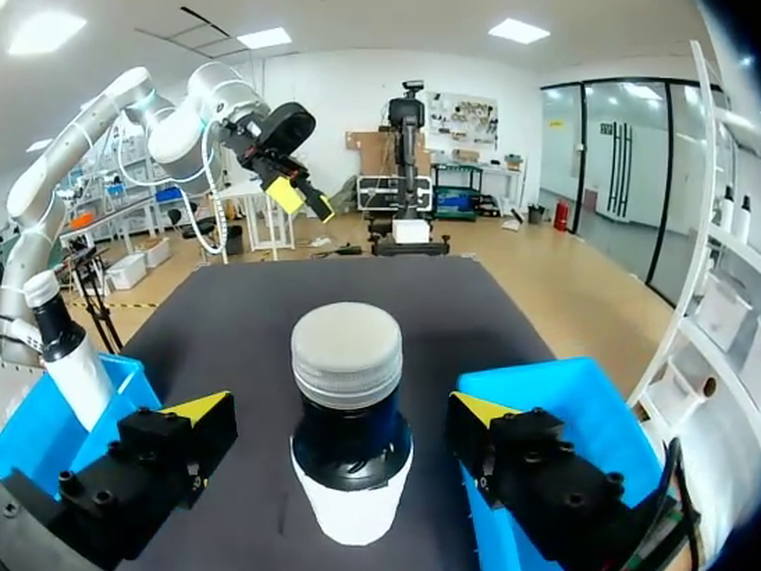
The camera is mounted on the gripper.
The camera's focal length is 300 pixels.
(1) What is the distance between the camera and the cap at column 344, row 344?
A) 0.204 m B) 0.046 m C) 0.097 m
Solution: C)
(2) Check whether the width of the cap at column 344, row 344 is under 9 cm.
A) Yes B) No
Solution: A)
